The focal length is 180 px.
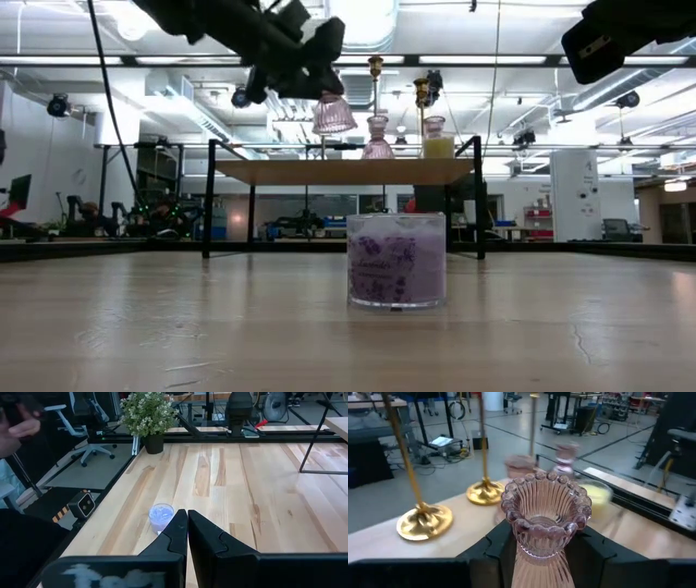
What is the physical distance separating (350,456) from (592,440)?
12.041 feet

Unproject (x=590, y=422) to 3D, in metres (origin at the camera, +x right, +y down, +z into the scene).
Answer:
(1.443, -1.484, 3.760)

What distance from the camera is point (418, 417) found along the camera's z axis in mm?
2567

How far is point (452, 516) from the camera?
24.3cm

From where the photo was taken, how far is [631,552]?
0.204 feet

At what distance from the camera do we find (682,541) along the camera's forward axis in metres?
0.418

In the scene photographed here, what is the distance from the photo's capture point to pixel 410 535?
0.207m

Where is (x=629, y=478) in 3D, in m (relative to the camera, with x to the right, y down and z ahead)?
(1.413, -0.175, 2.335)

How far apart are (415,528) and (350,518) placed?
77.23 inches

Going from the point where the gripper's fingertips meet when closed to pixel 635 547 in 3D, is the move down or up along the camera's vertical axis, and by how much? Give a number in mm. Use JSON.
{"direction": "down", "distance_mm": 108}

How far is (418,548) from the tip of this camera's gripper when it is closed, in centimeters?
15.9

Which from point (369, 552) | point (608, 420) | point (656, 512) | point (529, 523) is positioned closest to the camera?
point (529, 523)

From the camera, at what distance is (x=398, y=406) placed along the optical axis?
206.4cm

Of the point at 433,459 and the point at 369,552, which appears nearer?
the point at 369,552

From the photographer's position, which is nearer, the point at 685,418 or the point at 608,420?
the point at 685,418

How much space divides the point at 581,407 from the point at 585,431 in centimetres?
52.1

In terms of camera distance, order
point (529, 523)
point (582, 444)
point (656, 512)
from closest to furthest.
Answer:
1. point (529, 523)
2. point (656, 512)
3. point (582, 444)

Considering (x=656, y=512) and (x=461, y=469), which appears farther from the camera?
(x=461, y=469)

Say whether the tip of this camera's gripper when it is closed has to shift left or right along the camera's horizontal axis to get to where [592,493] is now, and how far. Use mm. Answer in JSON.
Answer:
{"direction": "right", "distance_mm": 177}

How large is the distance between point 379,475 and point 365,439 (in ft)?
1.359

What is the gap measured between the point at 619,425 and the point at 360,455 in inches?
208.54

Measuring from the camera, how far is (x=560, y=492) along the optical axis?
0.094 meters

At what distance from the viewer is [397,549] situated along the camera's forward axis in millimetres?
193

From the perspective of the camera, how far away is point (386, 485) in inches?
79.20

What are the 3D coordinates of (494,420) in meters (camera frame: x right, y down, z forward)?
(-0.758, -1.849, 4.588)

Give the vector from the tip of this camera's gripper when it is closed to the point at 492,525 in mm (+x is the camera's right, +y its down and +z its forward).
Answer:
(-51, 25, 123)

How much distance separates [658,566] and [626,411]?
5689 mm
